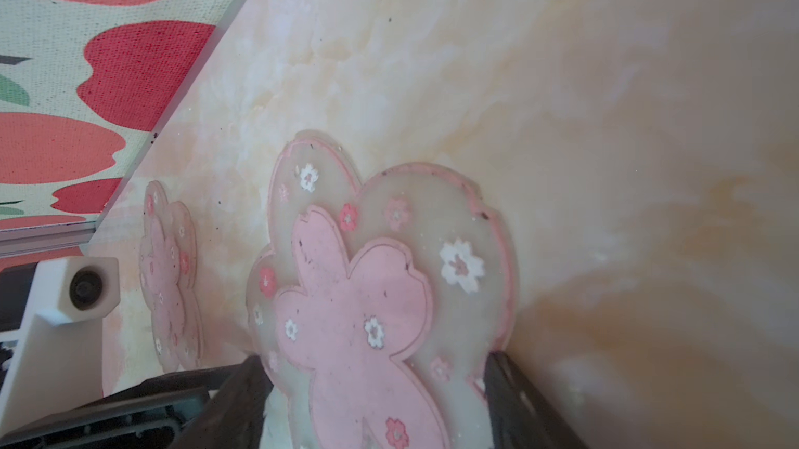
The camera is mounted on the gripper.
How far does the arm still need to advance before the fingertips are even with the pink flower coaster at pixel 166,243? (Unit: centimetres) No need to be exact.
17 cm
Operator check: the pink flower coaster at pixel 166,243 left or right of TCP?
Left
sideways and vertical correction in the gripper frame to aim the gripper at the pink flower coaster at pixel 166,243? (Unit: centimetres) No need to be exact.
17 cm to the left; 9 cm down
